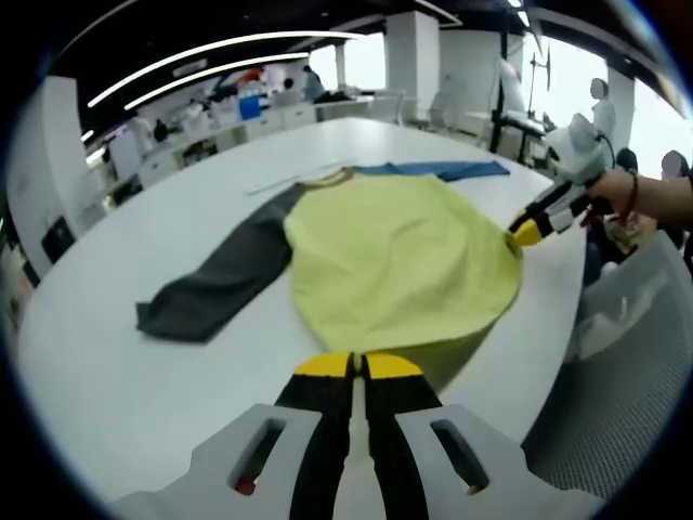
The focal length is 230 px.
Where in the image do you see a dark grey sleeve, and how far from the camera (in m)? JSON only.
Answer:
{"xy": [222, 282], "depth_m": 0.249}

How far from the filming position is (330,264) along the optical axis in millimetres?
262

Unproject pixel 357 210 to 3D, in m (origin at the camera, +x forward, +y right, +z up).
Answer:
(0.353, 0.004, 0.068)

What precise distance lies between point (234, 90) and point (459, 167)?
6.063m

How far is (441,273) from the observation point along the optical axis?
0.780 ft

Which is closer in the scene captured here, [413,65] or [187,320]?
[187,320]

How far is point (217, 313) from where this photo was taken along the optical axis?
0.217 metres

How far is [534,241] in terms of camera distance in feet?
0.746

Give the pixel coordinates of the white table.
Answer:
(130, 379)

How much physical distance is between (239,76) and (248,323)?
638.8 cm

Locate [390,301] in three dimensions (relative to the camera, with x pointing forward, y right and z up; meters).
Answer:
(0.219, 0.034, -0.045)

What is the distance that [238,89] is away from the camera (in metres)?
4.004

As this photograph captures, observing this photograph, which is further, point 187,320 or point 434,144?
point 434,144

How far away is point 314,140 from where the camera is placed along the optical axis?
0.751 meters

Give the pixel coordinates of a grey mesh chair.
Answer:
[628,401]

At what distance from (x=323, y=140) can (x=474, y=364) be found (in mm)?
790

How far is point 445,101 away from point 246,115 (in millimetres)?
3088

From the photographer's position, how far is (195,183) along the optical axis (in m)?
0.557

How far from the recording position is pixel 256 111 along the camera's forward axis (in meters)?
1.886

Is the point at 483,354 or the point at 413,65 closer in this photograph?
the point at 483,354
